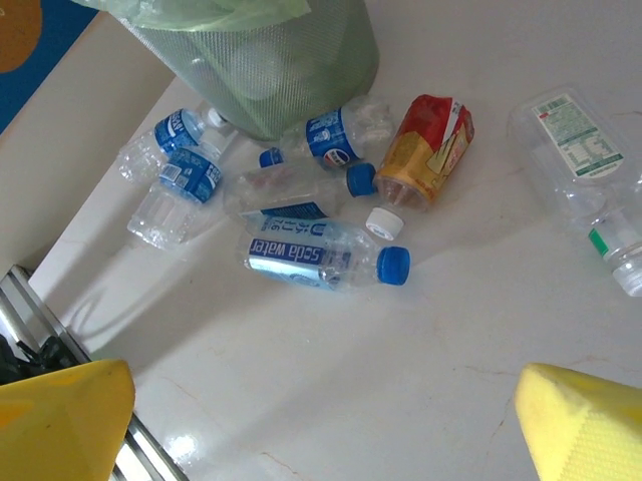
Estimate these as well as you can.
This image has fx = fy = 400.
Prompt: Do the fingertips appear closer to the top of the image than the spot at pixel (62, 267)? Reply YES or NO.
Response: NO.

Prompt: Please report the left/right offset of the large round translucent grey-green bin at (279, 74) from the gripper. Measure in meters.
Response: 0.043 m left or so.

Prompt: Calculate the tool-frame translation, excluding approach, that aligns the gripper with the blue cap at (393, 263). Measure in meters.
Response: It's 0.057 m right and 0.087 m down.

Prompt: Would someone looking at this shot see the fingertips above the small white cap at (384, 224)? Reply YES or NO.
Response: NO.

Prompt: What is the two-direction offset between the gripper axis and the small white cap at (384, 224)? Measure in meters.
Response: You'd move 0.053 m right and 0.070 m down.

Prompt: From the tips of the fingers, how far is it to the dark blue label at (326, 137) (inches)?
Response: About 13.0 in straight-line.

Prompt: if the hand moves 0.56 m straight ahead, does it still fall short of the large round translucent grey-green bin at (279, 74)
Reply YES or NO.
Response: NO

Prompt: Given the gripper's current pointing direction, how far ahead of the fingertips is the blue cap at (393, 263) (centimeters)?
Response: Looks like 20.8 cm.

